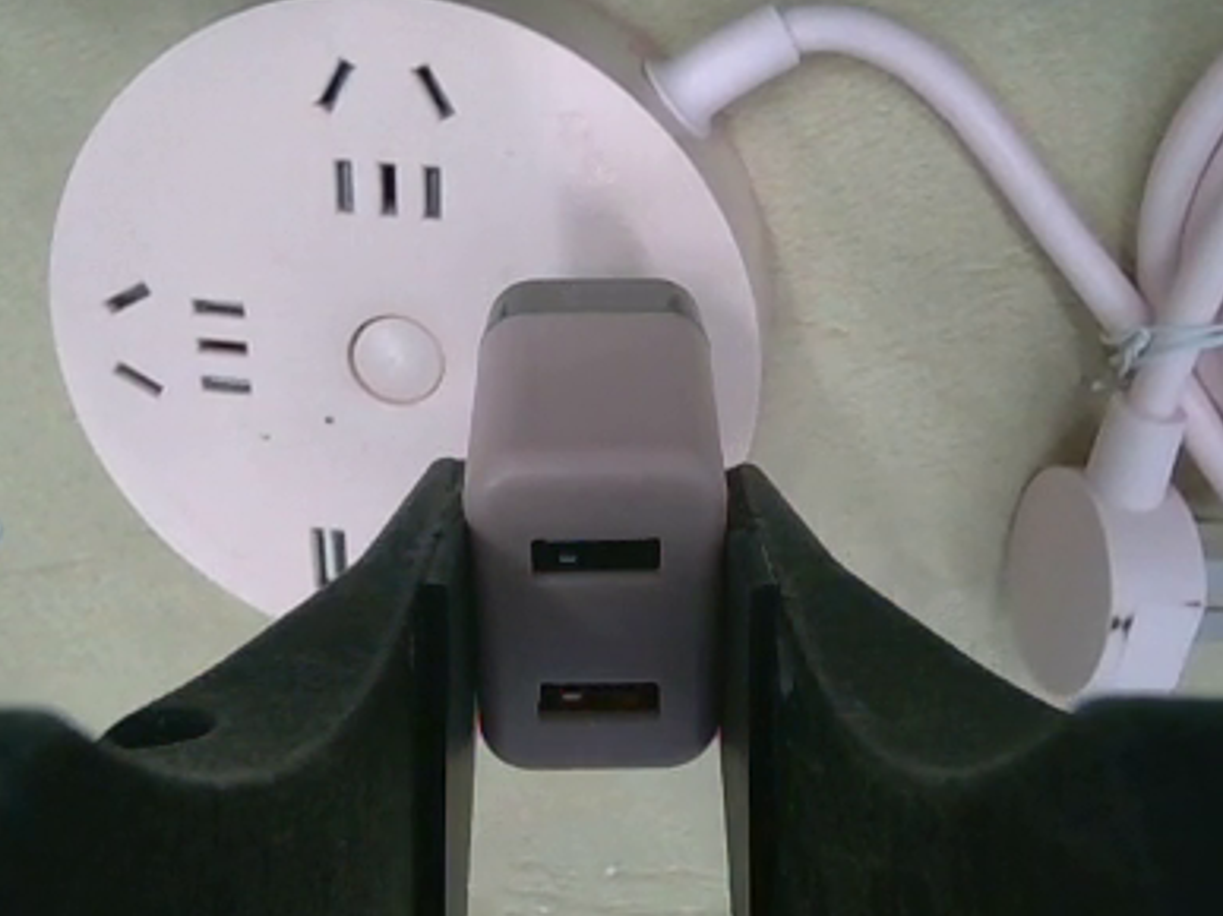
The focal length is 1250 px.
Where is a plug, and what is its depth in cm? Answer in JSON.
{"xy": [595, 475], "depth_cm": 11.9}
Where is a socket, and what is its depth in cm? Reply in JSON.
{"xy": [298, 216], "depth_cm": 17.6}
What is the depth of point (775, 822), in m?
0.08
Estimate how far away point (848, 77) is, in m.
0.19
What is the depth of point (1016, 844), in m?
0.04
